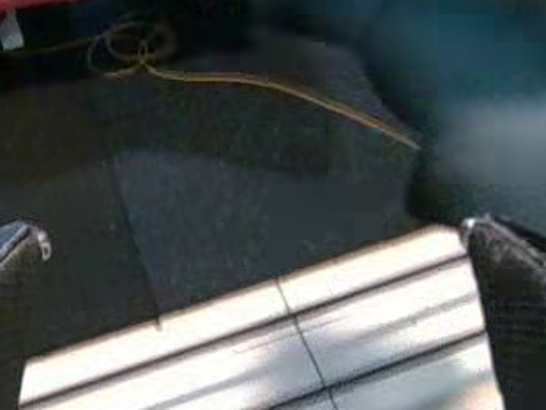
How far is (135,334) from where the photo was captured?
1015mm

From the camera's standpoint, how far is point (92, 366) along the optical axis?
0.989 meters

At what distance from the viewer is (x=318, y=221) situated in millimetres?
1121

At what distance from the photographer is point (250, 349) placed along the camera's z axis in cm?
98.9

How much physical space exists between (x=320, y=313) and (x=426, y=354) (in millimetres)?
147

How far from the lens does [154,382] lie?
0.968 metres

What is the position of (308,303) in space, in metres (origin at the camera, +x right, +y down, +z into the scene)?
(0.048, 0.136, 1.030)

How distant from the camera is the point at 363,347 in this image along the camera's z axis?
3.219 feet

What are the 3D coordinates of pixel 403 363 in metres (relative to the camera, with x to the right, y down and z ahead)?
(0.167, 0.202, 0.961)

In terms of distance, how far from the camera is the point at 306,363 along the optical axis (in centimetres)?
97.2

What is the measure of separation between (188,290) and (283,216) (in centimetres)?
19.2

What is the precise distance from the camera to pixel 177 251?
43.42 inches

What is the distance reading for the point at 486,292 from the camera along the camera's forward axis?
0.112 meters

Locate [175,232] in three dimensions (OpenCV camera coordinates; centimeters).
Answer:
(-15.2, 4.2, 112.7)
